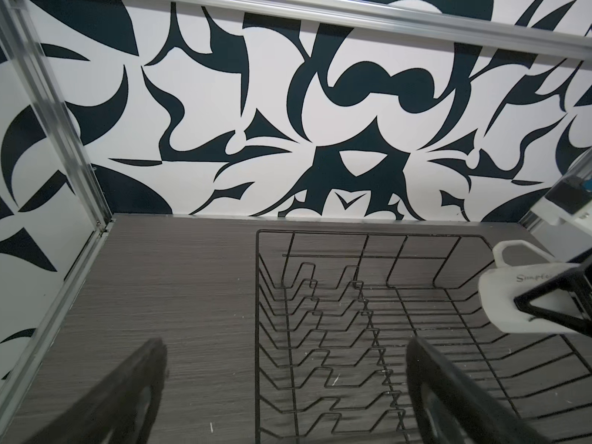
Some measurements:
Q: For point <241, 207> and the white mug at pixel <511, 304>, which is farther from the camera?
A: Point <241, 207>
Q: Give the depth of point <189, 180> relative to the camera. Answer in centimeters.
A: 55.2 centimeters
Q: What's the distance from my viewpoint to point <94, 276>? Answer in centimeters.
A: 43.9 centimeters
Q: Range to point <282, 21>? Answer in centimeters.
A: 39.2 centimeters
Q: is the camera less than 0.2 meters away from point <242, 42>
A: No
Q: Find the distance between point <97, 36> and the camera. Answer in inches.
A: 14.2 inches
